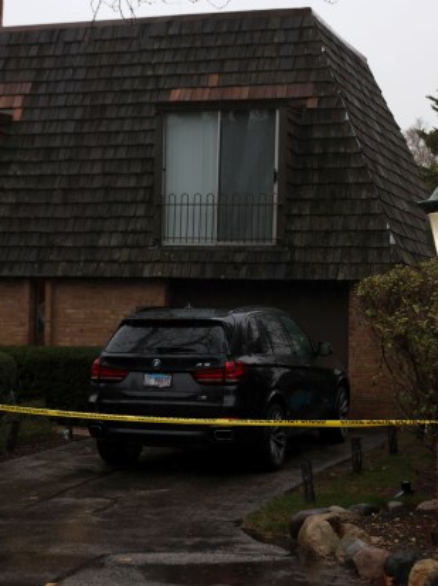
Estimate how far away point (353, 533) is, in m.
8.633
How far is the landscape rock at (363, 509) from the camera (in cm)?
957.8
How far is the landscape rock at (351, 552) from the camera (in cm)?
837.5
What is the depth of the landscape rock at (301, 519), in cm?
914.1
